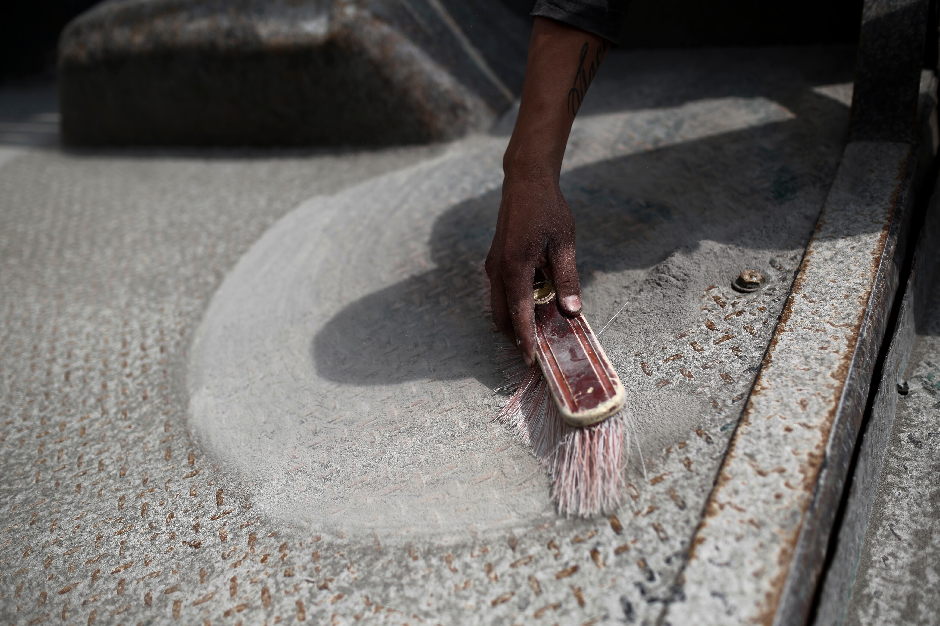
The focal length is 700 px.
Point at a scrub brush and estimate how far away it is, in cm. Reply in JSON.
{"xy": [569, 408], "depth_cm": 59.6}
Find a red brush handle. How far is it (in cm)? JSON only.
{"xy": [574, 364], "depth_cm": 63.0}
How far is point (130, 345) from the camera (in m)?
0.909
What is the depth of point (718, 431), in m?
0.587
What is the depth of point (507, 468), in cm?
62.4
